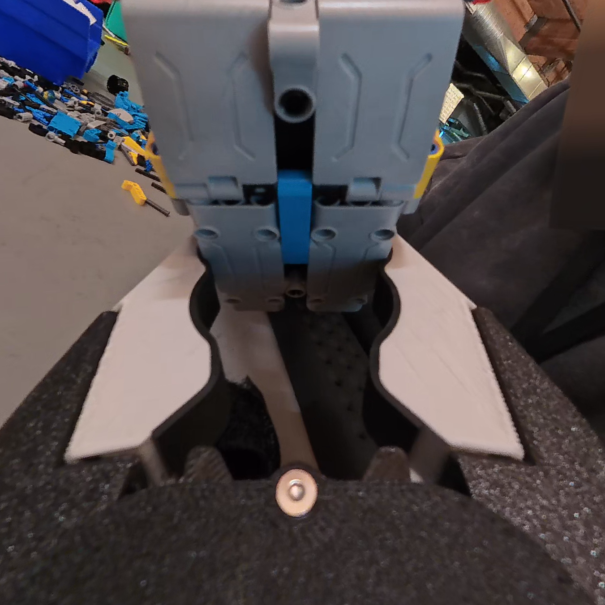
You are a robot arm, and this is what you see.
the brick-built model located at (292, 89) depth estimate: 6.0 centimetres
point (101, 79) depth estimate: 61.9 centimetres
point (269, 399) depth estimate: 25.7 centimetres
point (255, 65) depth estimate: 6.0 centimetres
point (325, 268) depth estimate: 11.2 centimetres
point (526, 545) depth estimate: 5.1 centimetres
